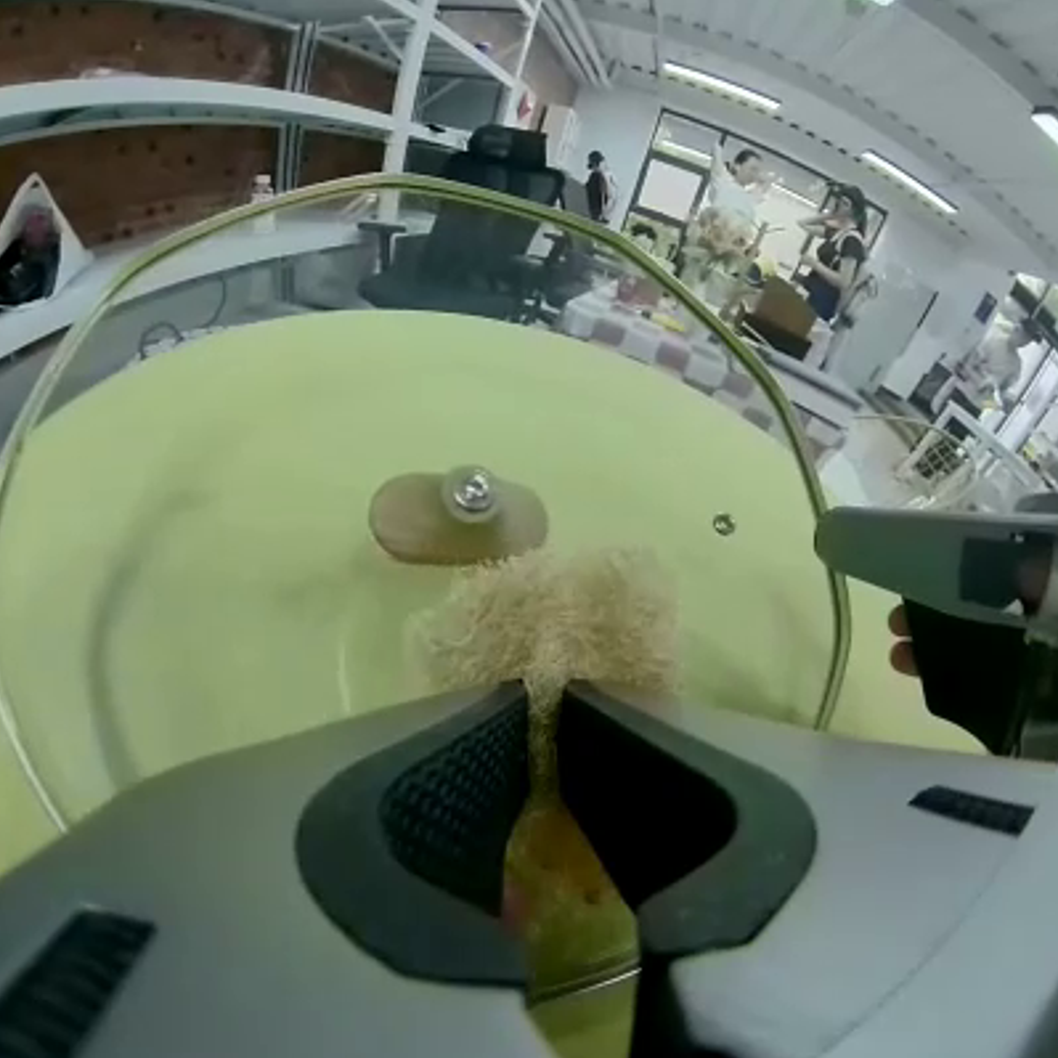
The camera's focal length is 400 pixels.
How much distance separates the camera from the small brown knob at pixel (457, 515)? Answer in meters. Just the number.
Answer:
0.139
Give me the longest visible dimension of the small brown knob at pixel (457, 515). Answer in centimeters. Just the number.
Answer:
7.1
